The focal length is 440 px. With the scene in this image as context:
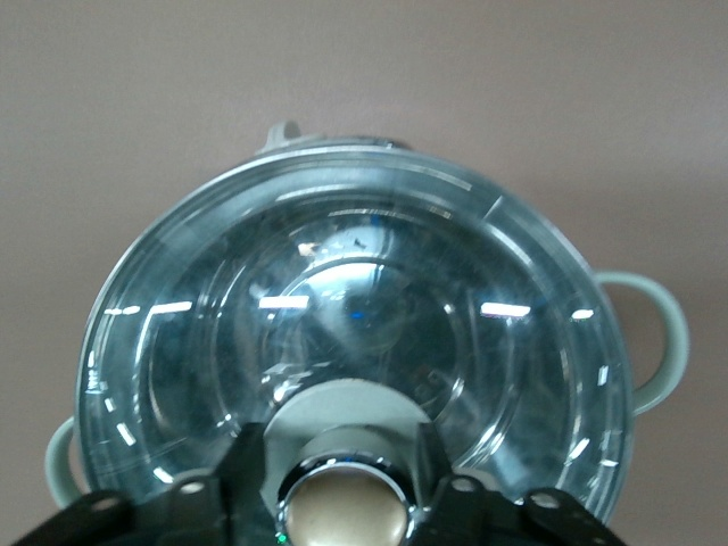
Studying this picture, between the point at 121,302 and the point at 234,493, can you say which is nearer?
the point at 234,493

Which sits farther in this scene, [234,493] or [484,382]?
[484,382]

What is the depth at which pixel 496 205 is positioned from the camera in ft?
0.582

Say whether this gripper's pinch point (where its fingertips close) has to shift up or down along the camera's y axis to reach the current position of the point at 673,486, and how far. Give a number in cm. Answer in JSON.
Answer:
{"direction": "down", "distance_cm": 9.6}

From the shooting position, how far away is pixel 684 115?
293mm

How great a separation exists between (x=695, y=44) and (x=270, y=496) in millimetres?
364

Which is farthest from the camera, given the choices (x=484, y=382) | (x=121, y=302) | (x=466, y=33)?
(x=466, y=33)

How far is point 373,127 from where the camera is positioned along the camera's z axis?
30.1 centimetres

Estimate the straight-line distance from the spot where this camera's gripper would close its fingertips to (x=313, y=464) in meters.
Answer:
0.028

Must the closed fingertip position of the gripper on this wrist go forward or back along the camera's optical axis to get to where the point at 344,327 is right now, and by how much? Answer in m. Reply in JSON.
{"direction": "forward", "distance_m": 0.040}

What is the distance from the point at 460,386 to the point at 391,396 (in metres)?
0.061

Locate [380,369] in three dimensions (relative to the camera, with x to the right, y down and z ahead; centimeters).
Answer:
(0.6, 4.3, 20.7)

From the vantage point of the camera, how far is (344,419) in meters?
0.156

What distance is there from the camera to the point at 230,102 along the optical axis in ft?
0.987

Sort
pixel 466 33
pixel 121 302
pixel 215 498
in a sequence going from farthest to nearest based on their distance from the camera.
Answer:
pixel 466 33 → pixel 121 302 → pixel 215 498

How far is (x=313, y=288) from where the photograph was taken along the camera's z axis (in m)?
0.202

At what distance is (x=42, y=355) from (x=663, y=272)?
0.461m

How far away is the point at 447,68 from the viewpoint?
0.294 metres

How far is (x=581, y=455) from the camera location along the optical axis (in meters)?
0.191

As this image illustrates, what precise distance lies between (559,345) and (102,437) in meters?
0.205

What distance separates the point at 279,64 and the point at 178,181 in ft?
0.352

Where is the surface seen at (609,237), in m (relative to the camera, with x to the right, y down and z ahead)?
(0.169, -0.029, 0.307)

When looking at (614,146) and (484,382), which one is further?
(614,146)

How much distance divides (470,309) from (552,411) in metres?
0.057

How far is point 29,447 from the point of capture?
1.125ft

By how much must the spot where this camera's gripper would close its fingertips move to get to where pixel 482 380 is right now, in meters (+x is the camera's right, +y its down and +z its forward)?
(0.064, -0.015, 0.040)

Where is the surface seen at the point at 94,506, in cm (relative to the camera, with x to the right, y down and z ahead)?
(-6.4, 5.4, 10.3)
